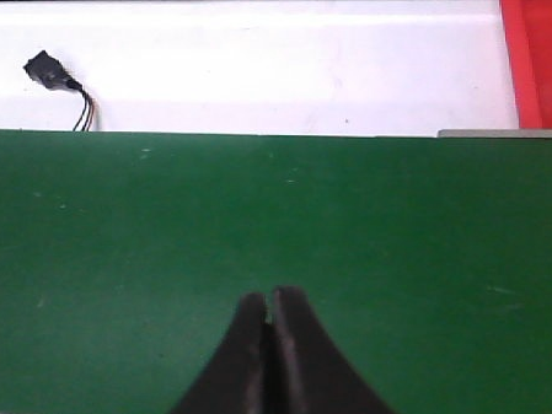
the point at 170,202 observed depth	30 centimetres
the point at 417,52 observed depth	42 centimetres
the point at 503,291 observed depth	26 centimetres
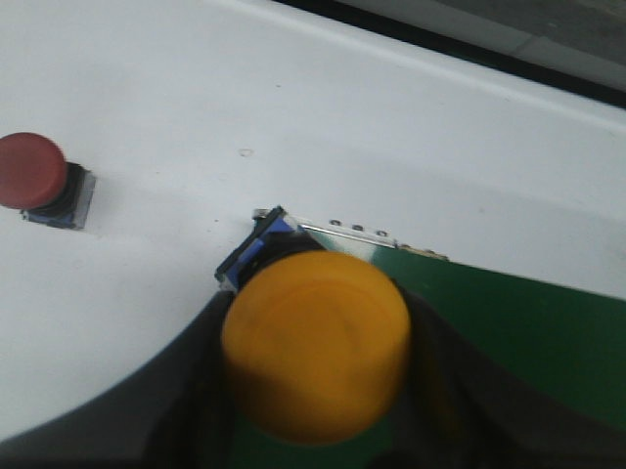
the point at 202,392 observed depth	7 centimetres
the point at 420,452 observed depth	9 centimetres
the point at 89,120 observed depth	31 centimetres
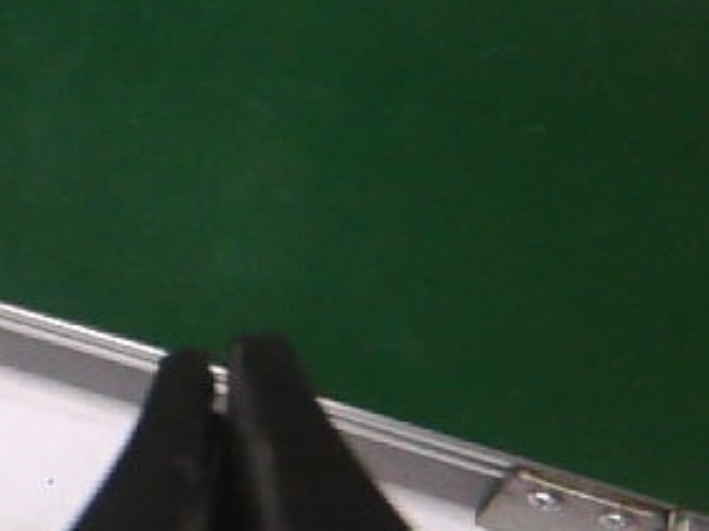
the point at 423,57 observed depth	31 centimetres
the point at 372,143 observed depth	30 centimetres
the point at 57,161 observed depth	30 centimetres
